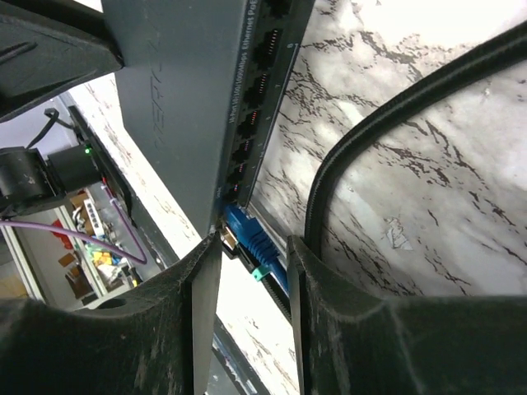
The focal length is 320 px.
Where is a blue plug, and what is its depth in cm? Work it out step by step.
Location: (251, 236)
Endpoints: (252, 253), (270, 239)
Size in pixels = √((270 − 252)² + (253 − 239)²) = 23 px
True size ≈ 1.1 cm
Depth = focal length × true size ÷ size in pixels = 320 × 1.1 ÷ 23 = 15.3 cm
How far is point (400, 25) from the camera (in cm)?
7.4
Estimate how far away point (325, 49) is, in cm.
9.3
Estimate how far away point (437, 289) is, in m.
0.10
